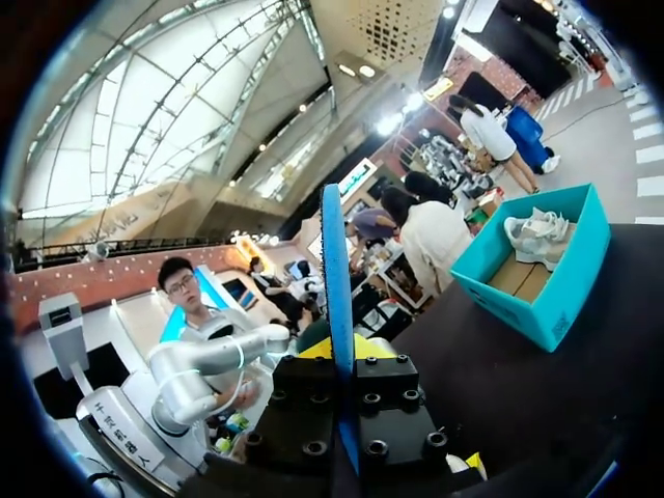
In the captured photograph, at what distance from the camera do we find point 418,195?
154.5 cm

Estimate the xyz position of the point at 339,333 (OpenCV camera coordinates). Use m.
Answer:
(-0.003, 0.032, 0.086)

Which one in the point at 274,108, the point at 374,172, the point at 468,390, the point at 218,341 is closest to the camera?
the point at 468,390

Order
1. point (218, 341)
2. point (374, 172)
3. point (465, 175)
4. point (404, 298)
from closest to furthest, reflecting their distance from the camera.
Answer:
point (218, 341) → point (404, 298) → point (465, 175) → point (374, 172)

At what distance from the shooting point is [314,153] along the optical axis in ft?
21.62

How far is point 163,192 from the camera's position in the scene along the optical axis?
334.2cm

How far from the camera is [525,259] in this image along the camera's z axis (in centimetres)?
44.3

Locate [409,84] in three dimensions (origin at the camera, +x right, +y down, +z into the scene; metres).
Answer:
(1.811, -4.935, 4.708)

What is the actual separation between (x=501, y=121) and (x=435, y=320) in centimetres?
276.3

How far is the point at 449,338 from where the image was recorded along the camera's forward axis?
1.808 feet

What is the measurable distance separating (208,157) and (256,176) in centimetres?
201.9

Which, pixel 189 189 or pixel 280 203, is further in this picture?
pixel 280 203

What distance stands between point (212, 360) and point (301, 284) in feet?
9.00

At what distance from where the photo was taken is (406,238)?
1.21 metres

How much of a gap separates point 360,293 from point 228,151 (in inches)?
198.98

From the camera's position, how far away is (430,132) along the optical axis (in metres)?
3.58

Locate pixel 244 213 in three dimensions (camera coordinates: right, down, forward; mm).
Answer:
(-3313, -1359, 6453)

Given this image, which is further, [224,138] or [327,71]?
[327,71]

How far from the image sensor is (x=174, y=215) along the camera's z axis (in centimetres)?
398.4

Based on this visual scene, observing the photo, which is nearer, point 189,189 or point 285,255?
point 189,189

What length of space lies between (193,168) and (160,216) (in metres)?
1.34

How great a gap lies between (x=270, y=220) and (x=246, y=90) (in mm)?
4890

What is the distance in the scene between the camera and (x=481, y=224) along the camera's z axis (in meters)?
2.28
